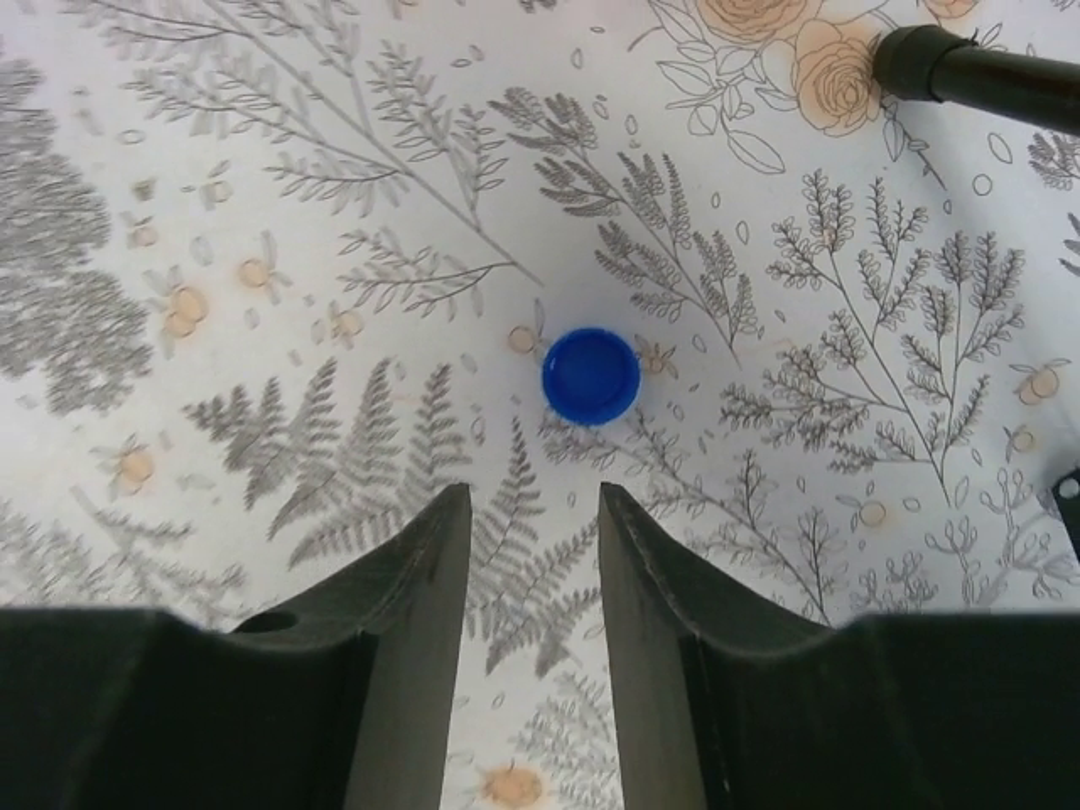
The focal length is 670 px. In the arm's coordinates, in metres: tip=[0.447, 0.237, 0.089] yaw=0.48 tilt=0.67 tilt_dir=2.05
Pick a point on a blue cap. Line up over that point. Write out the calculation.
Blue cap: pixel (591, 367)
Going straight down, the gripper lands at: (537, 425)
Gap right in the image ≈ 0.016 m
Gap up in the image ≈ 0.021 m
Image right, in the arm's axes = (cos(yaw), sin(yaw)) = (cos(0.48), sin(0.48)) = (0.887, 0.462)
Image up, in the arm's axes = (-sin(yaw), cos(yaw)) = (-0.462, 0.887)
Move = gap right · image right + gap up · image up = 0.016 · (0.887, 0.462) + 0.021 · (-0.462, 0.887) = (0.004, 0.026) m
New position = tip + move = (0.447, 0.237) + (0.004, 0.026) = (0.451, 0.263) m
Distance to move = √(0.004² + 0.026²) = 0.026 m
Lined up before moving (within 0.02 m)? 0.026 ≥ 0.02, so no
